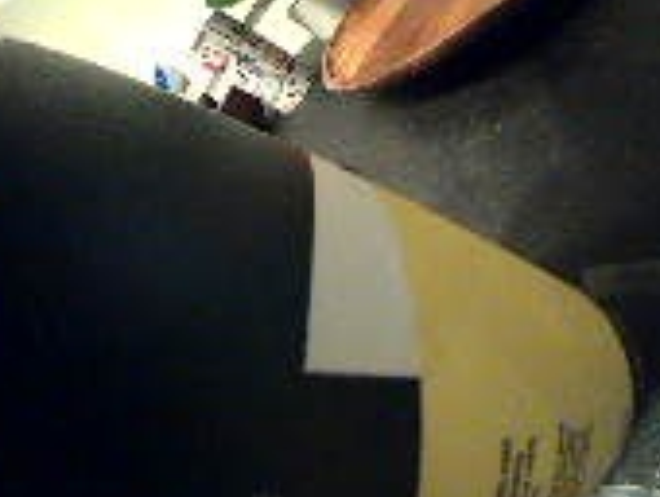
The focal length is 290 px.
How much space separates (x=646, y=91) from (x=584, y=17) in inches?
2.76

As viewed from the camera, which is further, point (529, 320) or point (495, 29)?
point (495, 29)

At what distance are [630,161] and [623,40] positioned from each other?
7.4cm

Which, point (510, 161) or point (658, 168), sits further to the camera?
point (510, 161)

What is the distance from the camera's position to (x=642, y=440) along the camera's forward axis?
4.0cm

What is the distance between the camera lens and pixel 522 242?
0.096 m

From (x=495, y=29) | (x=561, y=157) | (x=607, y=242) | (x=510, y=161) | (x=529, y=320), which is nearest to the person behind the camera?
(x=529, y=320)

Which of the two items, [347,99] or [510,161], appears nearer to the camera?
[510,161]

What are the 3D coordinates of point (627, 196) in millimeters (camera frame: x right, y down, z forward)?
(100, -20, 64)

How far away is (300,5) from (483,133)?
0.333 m

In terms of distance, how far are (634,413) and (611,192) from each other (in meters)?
0.078

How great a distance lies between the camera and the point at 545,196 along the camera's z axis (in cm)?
9.2

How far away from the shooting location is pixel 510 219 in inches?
4.05

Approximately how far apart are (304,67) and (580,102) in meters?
0.418

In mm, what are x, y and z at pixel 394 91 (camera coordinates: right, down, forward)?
(45, -126, 211)

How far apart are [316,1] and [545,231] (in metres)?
0.387

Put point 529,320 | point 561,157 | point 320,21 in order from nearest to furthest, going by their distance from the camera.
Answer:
point 529,320
point 561,157
point 320,21

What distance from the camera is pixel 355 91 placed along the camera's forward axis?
6.97 inches

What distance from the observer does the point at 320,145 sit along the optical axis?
28.7 centimetres

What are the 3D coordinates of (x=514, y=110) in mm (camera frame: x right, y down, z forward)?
(86, -70, 115)

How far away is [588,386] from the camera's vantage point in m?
0.041

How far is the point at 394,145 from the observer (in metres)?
0.187

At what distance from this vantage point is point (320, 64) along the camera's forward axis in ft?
1.432
